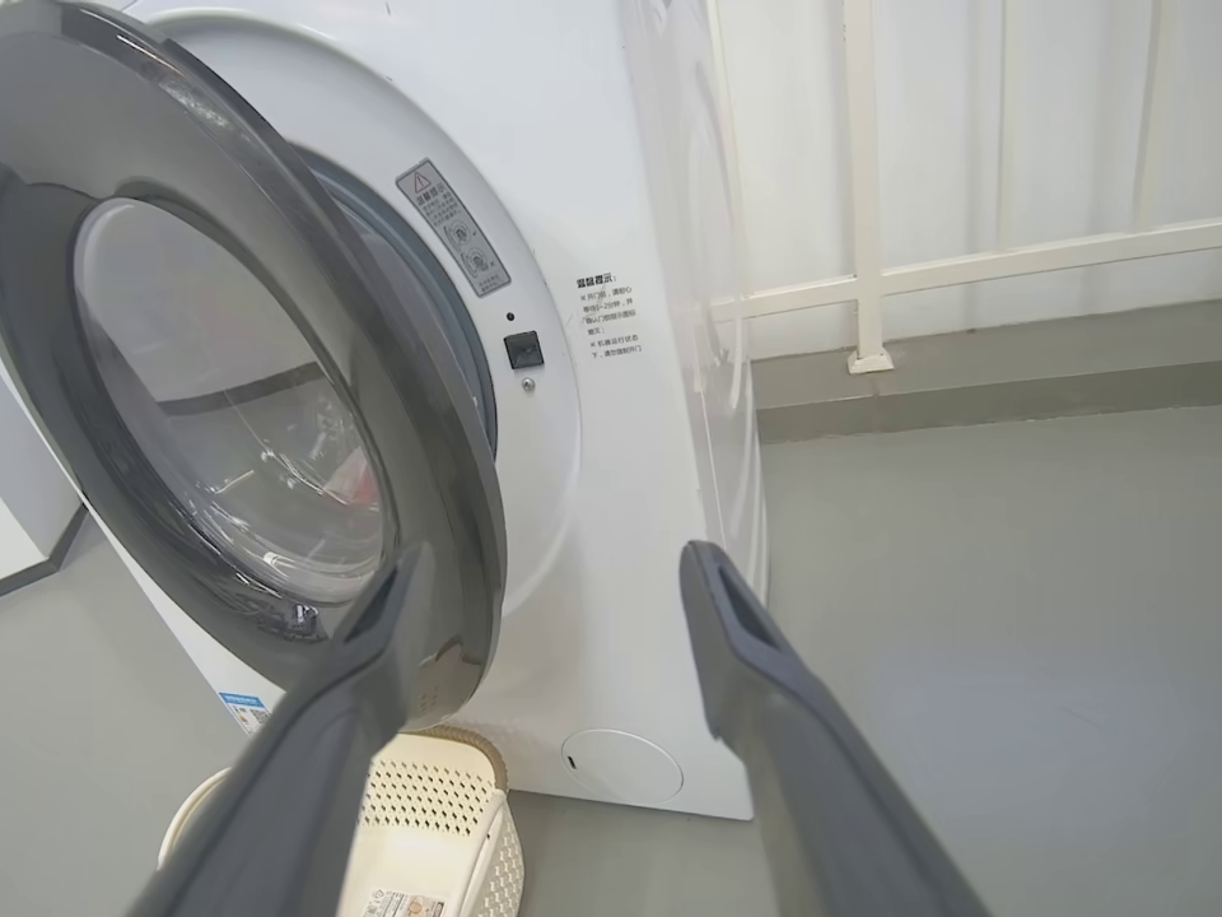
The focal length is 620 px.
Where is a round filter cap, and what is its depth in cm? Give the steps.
Position in the image: (621, 766)
Edges: (564, 758), (683, 777)
Size in pixels = sqrt((683 - 564)^2 + (777 - 758)^2) = 121 px
True size ≈ 10.0 cm
Distance = focal length * true size / size in pixels = 620 * 10.0 / 121 = 51.2 cm
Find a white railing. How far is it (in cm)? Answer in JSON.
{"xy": [867, 254], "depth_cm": 91.4}
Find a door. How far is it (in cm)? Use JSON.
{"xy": [41, 254], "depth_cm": 40.5}
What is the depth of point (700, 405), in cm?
37.7
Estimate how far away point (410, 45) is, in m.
0.29
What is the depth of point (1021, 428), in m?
0.89
